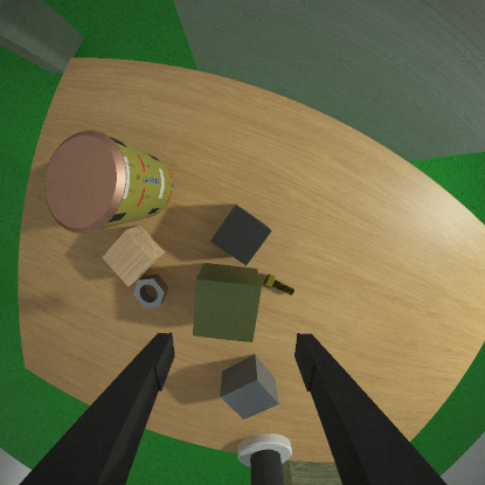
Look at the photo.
alignment offset from the gripper's centerline to the block near (226, 302) = 0.3 in to the left / 0.0 in up
the block near (241, 235) distance from fingertips = 4.1 in
sideways and up-down TCP shift to the block near (249, 387) = 0.6 in to the right / 4.1 in down
TCP-closest the nut near (145, 296) or the can near (104, 182) = The can
point (129, 246) forward separation from the jaw tips along the tool axis = 3.5 in
point (292, 249) in-plane TCP correction = 2.4 in to the right / 1.4 in up
horizontal and vertical TCP correction for the block near (132, 254) = 3.8 in to the left / 1.5 in up
the bolt near (277, 284) depth (from camera) = 10.2 in
